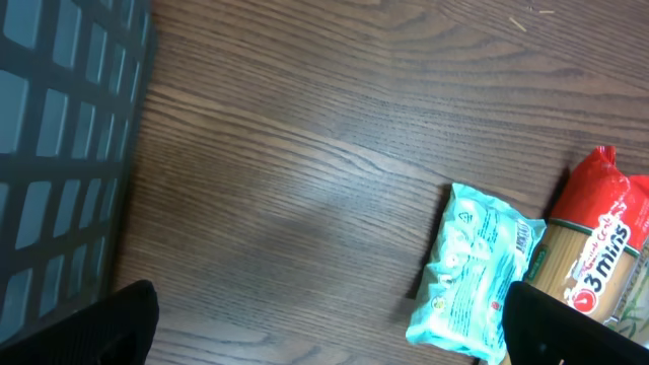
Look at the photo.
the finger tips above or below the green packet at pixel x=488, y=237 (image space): below
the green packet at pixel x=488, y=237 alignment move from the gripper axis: right by 0.123m, down by 0.074m
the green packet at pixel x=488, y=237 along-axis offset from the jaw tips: 0.135m
